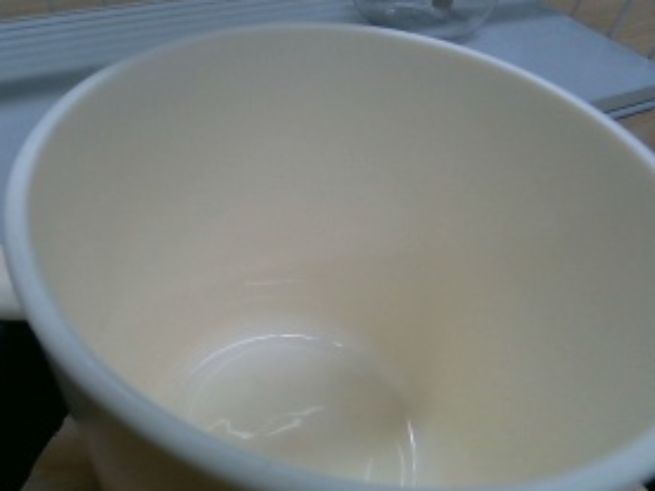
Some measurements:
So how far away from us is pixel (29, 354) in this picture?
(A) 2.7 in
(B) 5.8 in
A
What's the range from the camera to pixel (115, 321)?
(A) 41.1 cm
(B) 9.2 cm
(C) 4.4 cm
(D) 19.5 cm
B
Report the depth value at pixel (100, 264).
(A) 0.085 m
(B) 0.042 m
A
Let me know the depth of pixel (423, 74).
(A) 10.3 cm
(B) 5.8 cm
A
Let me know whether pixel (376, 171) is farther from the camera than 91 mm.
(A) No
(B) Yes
B
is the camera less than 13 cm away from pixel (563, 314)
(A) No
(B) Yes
B
